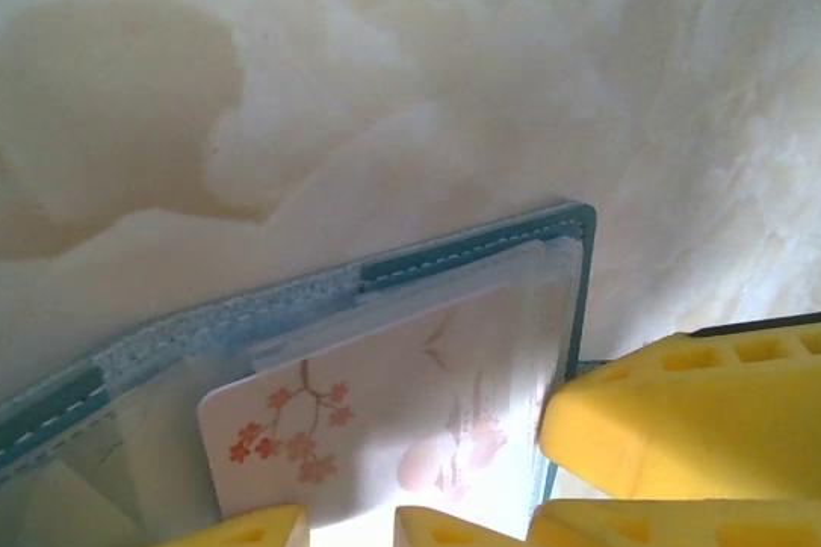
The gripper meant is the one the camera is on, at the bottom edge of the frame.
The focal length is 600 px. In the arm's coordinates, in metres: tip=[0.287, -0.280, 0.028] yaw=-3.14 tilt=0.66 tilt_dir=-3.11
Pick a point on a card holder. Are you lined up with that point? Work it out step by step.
Card holder: pixel (85, 470)
Going straight down, the gripper lands at: (321, 508)
Error right in the image: about -0.033 m
Error up in the image: about 0.021 m
Image right, in the arm's axes = (cos(yaw), sin(yaw)) = (cos(-3.14), sin(-3.14)) = (-1.000, -0.002)
Image up, in the arm's axes = (-sin(yaw), cos(yaw)) = (0.002, -1.000)
Move = error right * image right + error up * image up = -0.033 * (-1.000, -0.002) + 0.021 * (0.002, -1.000) = (0.033, -0.021) m
Goal = tip + move = (0.287, -0.280) + (0.033, -0.021) = (0.320, -0.301) m
Length of the move = sqrt(0.033^2 + (-0.021)^2) = 0.039 m
Lined up (within 0.02 m)? 0.039 >= 0.02, so no
